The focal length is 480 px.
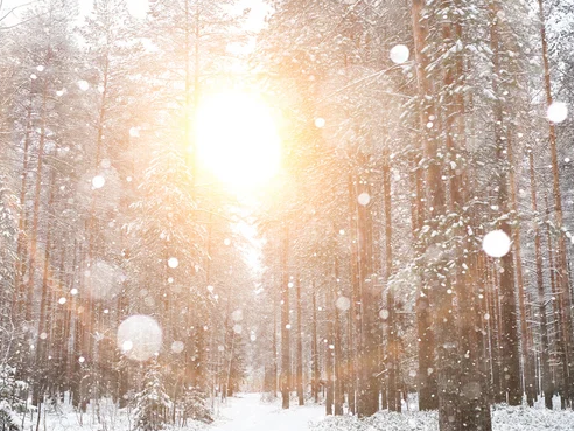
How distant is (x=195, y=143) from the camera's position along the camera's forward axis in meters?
19.0

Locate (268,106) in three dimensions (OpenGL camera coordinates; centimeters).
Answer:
(-62, 367, -1634)

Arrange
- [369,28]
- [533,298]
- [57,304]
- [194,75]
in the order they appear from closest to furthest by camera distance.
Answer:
[369,28] < [194,75] < [57,304] < [533,298]

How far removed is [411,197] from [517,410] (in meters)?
7.45

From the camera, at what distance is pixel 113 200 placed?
26113 millimetres

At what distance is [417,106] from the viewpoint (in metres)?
9.41

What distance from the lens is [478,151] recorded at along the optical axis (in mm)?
14148

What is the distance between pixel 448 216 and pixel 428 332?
6669mm

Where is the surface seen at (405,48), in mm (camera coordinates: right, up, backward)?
(3746, 5295, -15500)

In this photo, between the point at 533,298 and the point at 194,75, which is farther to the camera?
the point at 533,298

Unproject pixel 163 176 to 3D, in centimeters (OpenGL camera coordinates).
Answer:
(-425, 133, -1653)

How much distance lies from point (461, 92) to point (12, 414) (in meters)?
12.7

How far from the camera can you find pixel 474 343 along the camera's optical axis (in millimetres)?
8790

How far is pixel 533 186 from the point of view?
72.7 feet

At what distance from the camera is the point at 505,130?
13707 mm

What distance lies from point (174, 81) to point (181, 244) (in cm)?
733

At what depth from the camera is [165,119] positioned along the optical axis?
69.3 feet

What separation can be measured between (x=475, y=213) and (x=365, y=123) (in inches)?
192

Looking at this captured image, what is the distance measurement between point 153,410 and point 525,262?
22757 millimetres

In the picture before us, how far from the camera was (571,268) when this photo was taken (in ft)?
106

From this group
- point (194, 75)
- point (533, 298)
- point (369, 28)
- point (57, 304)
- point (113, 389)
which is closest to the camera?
point (369, 28)

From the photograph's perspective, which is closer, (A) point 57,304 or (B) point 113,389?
(B) point 113,389
